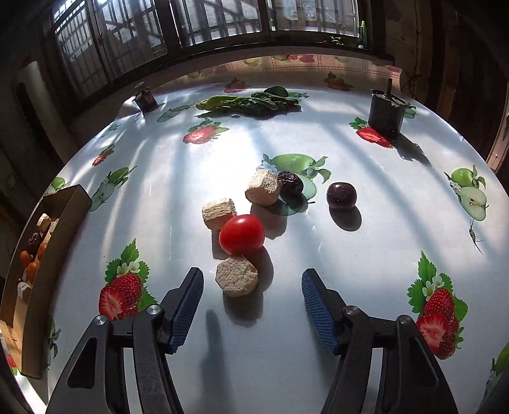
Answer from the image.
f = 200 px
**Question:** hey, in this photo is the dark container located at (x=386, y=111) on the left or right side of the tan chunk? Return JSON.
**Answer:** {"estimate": "right"}

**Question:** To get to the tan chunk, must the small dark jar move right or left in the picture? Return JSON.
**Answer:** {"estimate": "right"}

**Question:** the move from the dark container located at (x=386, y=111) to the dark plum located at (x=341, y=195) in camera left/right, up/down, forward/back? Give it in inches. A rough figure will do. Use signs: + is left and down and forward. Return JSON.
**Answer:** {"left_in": 5, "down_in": 5, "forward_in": -2}

